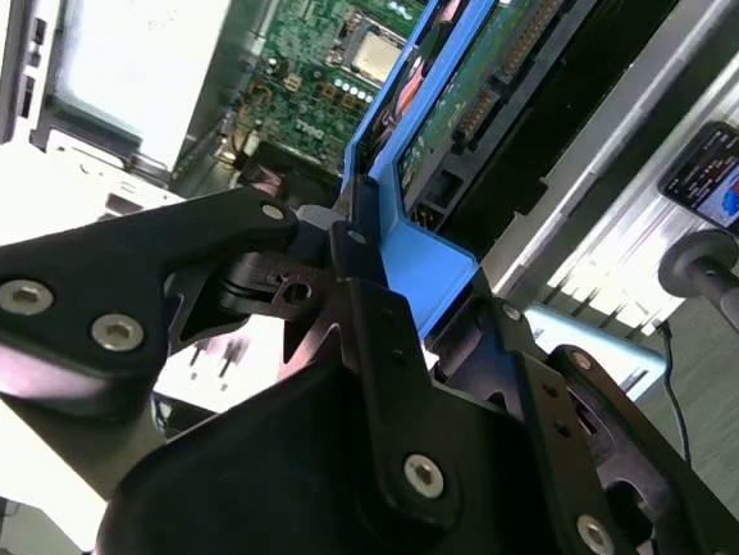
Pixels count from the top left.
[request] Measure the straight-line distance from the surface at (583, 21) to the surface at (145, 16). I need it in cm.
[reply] roughly 25.3 cm
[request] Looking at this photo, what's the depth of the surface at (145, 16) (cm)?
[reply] roughly 27.4 cm
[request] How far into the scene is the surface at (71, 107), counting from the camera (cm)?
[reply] roughly 30.2 cm
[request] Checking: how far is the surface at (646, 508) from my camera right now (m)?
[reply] roughly 0.096 m
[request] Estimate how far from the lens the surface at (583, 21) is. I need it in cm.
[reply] roughly 11.1 cm
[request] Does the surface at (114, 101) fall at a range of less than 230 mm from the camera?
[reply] no
